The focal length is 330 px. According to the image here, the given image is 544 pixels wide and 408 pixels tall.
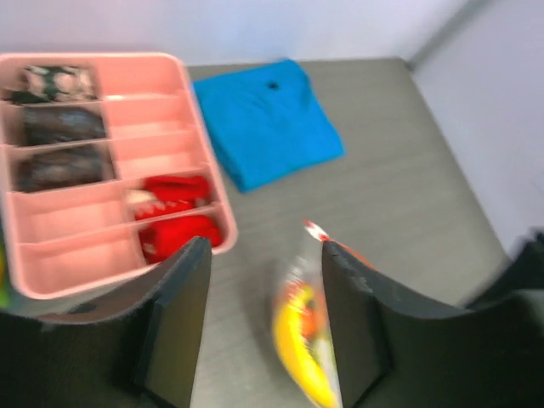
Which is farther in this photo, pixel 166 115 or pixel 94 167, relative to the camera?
pixel 166 115

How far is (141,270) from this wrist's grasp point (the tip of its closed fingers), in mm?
270

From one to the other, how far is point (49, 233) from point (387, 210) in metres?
0.552

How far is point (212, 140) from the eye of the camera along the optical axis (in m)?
0.543

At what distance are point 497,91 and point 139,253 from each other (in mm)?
771

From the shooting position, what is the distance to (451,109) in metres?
0.800

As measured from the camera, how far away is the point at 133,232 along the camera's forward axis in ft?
1.335

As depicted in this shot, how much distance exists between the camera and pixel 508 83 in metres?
0.684

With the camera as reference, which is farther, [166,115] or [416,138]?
[416,138]

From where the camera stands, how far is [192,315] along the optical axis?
11.3 centimetres

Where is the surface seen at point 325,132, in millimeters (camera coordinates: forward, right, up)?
(635, 99, 140)

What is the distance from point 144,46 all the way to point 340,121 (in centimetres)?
38.4

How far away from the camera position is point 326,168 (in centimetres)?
62.5

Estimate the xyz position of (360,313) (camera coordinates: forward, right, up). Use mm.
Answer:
(87, 23, -28)

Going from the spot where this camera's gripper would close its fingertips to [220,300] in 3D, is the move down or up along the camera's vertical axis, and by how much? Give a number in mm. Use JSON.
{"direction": "down", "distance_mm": 116}

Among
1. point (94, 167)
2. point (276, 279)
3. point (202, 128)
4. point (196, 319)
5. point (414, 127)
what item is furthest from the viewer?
point (414, 127)

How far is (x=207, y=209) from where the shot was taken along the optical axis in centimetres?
44.3

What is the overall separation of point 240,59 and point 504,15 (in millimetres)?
540

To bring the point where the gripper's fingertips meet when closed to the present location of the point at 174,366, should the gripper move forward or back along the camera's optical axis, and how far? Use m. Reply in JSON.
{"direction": "back", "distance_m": 0.057}

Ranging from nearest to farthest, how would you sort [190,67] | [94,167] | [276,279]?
[94,167]
[276,279]
[190,67]

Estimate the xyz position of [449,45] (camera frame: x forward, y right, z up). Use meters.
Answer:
(0.772, 0.413, 0.375)

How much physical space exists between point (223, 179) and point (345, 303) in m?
0.457

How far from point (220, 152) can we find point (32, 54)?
0.890ft

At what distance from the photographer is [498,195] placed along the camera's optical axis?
74.8 cm

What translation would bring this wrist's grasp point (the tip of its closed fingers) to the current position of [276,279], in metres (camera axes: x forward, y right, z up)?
(0.364, 0.009, -0.094)

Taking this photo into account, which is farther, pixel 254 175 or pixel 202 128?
pixel 254 175

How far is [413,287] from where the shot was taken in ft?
1.971
